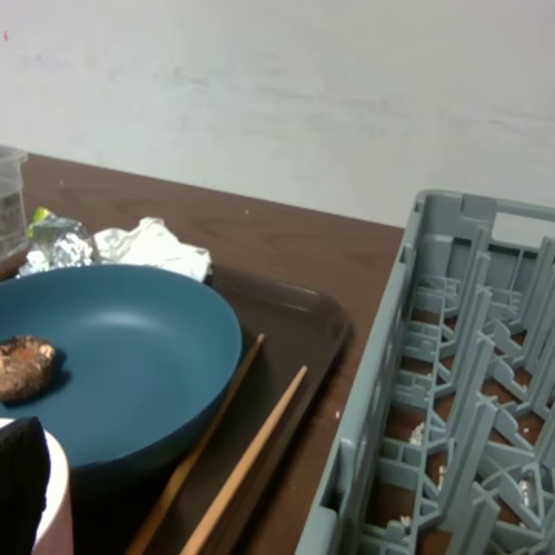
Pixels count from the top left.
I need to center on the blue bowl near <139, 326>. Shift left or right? left
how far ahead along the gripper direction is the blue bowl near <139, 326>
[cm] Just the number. 26.2
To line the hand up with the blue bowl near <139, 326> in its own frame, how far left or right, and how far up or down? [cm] left by 13.2, down by 12.5
